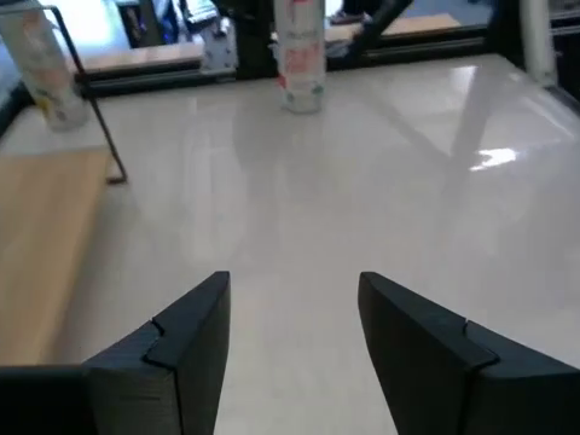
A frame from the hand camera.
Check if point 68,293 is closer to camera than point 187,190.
yes

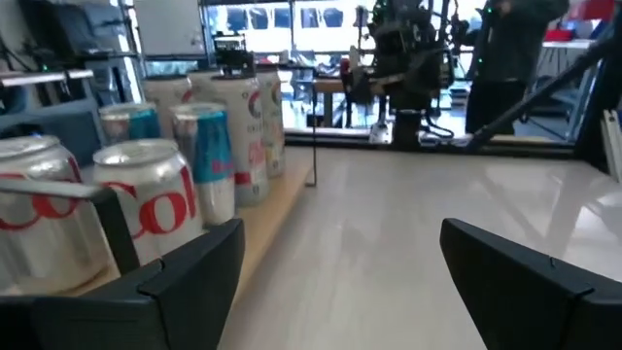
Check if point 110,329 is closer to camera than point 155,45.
yes

